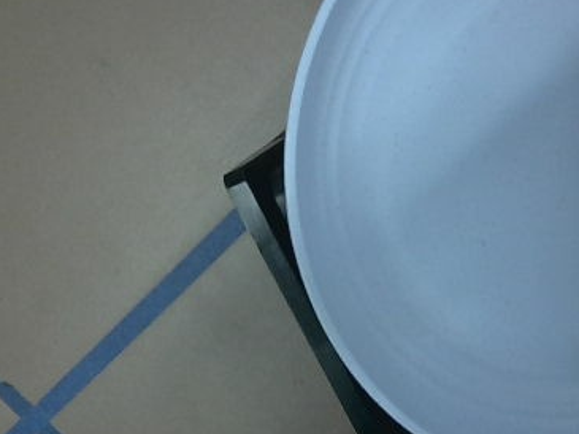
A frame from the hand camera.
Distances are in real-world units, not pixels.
distance from the point at (5, 146) to the point at (189, 270) is roughly 9.4 cm
distance from the point at (70, 296) to the point at (433, 232) is roughly 17.0 cm
distance from the point at (80, 384) to the point at (384, 103) is roughly 19.8 cm
Checking the point at (384, 103) against the point at (11, 203), the one with less depth is the point at (384, 103).
